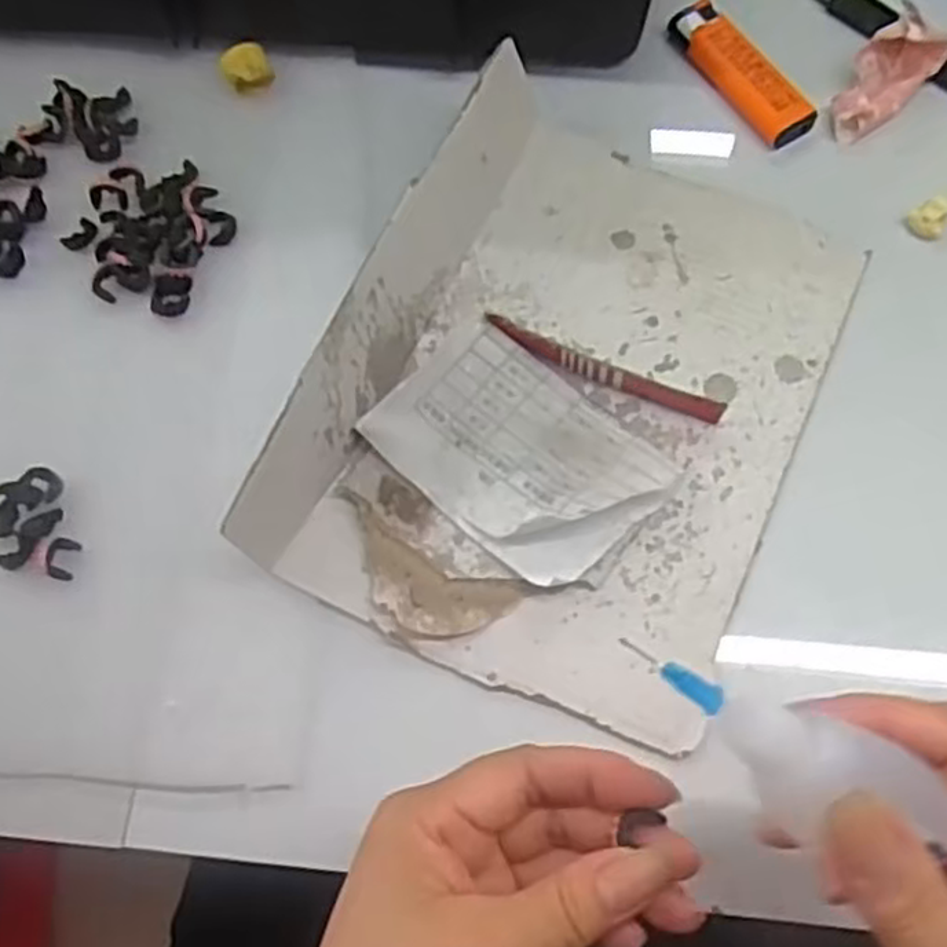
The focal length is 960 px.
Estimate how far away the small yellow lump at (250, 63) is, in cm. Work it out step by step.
Edges: (236, 44), (255, 90)
Actual span across the view ≈ 2.3 cm
Apparent span = √((255 - 236)² + (90 - 44)²) = 50 px
Distance = focal length × actual span / apparent span = 960 × 2.3 / 50 = 44.2 cm
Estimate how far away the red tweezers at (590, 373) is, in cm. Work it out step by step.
Edges: (489, 322), (723, 415)
Actual span across the view ≈ 10.1 cm
Apparent span = √((723 - 489)² + (415 - 322)²) = 252 px
Distance = focal length × actual span / apparent span = 960 × 10.1 / 252 = 38.5 cm
